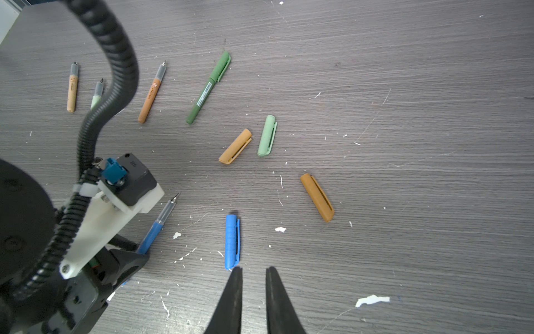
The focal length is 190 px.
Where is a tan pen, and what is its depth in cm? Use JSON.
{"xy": [156, 82], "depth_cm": 33.3}
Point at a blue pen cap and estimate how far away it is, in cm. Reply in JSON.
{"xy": [232, 248], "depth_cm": 22.2}
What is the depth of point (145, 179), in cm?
16.9
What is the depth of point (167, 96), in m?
0.329
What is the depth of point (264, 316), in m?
0.204
